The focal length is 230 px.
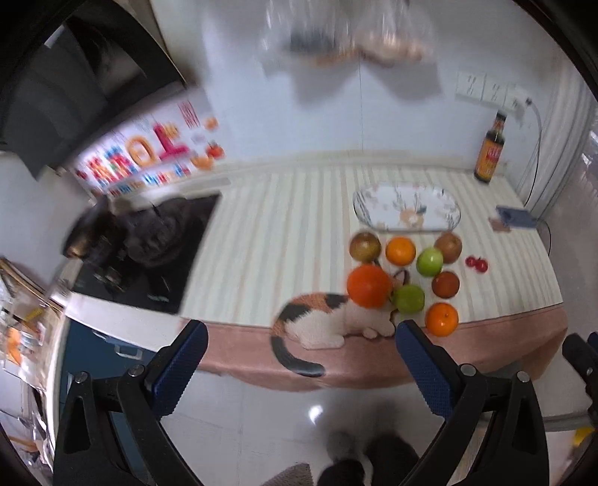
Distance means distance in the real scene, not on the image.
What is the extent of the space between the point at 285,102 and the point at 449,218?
1.637ft

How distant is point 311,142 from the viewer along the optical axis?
589 millimetres

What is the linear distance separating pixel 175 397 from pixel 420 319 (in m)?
0.410

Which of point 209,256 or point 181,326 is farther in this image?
point 209,256

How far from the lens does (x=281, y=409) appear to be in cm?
93.5

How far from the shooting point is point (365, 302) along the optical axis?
0.371 metres

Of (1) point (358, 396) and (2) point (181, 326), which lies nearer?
(2) point (181, 326)

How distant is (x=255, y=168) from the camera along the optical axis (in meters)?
0.664

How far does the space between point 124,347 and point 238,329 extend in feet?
1.261

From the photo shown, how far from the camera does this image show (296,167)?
653 millimetres

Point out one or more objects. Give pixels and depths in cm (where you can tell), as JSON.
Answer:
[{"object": "dark sauce bottle", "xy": [490, 149]}, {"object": "gas hob", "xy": [149, 246], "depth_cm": 56.9}, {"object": "empty oval patterned plate", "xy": [407, 206], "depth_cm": 51.5}]

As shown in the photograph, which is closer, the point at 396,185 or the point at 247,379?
the point at 247,379

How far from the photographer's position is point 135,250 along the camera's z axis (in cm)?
55.5

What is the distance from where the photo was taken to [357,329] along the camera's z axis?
1.265ft

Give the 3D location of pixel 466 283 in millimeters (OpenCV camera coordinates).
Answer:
(348, 61, 386)

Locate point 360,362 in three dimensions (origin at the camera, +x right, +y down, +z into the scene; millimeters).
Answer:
(102, 185, 352)

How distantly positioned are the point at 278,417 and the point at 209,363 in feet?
2.579

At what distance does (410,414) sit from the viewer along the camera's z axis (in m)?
0.810
